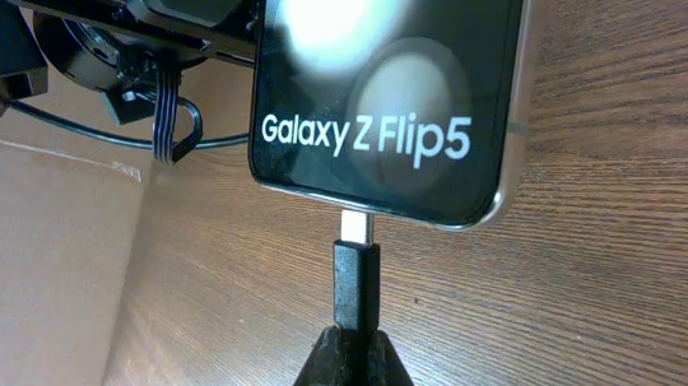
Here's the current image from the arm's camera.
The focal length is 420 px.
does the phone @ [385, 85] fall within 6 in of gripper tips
yes

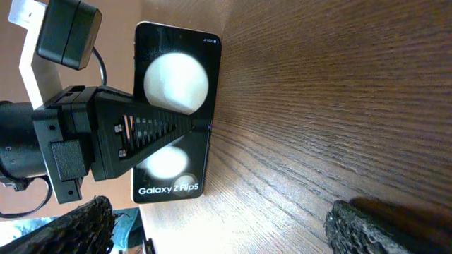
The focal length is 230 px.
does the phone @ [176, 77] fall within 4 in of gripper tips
no

